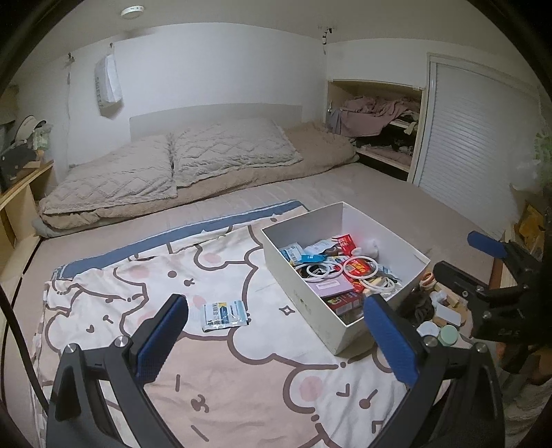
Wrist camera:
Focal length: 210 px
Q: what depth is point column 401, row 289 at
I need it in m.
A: 0.314 metres or so.
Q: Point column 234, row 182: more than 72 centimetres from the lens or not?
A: Yep
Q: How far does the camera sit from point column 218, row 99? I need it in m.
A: Estimated at 1.043 metres.
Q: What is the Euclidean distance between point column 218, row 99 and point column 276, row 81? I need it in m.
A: Estimated: 0.424 metres.
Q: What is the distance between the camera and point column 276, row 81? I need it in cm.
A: Somewhere near 114.0 centimetres.
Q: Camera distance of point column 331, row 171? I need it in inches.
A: It's 46.4 inches away.
